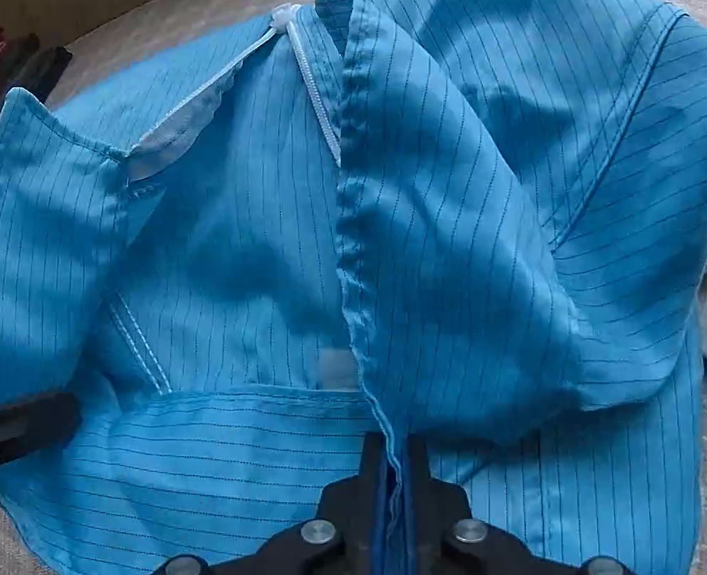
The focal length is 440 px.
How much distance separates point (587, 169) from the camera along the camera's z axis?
0.353 feet

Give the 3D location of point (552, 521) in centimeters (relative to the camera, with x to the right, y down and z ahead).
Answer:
(5.0, 5.9, 9.1)

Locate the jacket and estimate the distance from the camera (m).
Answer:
[535,140], 0.116 m

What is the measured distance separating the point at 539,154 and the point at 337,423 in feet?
0.319

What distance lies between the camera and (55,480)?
120mm

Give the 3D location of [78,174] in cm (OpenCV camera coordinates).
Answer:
(-9.5, -4.1, 12.7)

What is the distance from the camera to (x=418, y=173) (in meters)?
0.101

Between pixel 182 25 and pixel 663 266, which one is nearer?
pixel 663 266

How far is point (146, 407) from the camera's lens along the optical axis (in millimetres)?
136

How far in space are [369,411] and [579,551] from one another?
2.75 inches

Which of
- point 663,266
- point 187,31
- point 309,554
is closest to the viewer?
point 309,554

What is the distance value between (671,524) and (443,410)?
7.4 centimetres

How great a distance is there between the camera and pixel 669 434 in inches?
3.63

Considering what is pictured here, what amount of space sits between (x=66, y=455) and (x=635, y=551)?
18.2cm

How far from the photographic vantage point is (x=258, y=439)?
0.119 metres

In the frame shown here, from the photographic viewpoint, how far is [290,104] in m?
0.146

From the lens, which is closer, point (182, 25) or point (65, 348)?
point (65, 348)

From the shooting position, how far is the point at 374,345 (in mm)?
106
